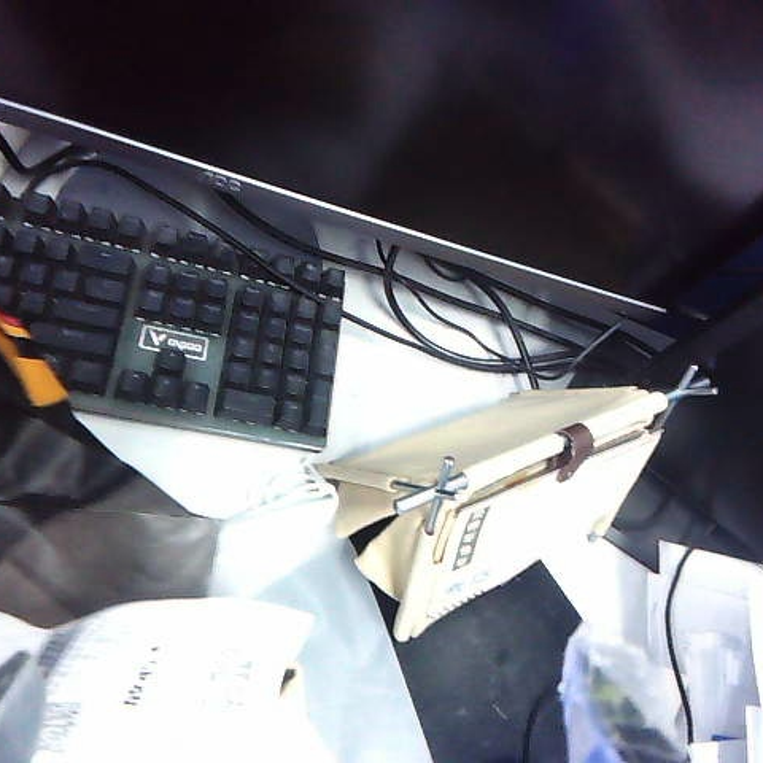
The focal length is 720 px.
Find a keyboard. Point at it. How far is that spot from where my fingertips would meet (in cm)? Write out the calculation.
Where the fingertips would meet: at (302, 660), depth ≈ 9.6 cm
Keyboard: at (161, 326), depth ≈ 48.3 cm
Forward = object depth − fingertip depth = 48.3 − 9.6 = 38.7 cm
Right of the fingertips ≈ -13.0 cm
Down from the fingertips ≈ -7.2 cm
Straight-line distance = √(forward² + right² + down²) = √(38.7² + (-13.0)² + (-7.2)²) = 41.5 cm
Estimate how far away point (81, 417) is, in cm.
46.9
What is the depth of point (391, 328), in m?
0.587
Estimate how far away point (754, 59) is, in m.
0.331
